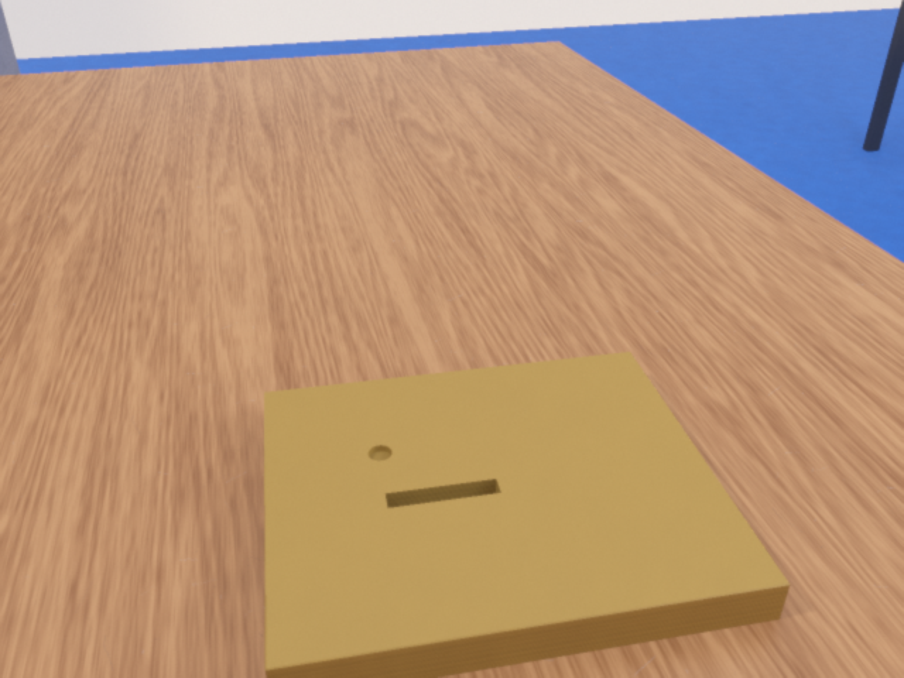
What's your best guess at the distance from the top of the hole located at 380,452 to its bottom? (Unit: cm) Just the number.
0.4

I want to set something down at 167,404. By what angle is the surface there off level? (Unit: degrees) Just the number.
0

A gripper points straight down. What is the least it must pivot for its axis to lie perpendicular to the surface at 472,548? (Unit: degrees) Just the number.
0

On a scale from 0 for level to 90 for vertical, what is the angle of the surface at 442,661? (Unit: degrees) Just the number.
90

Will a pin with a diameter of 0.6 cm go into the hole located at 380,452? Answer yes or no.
Yes

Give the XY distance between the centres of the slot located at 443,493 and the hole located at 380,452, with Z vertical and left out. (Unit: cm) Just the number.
4.3

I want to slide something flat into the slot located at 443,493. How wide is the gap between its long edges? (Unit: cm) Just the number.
1.0

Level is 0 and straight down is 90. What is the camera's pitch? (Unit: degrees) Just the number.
32

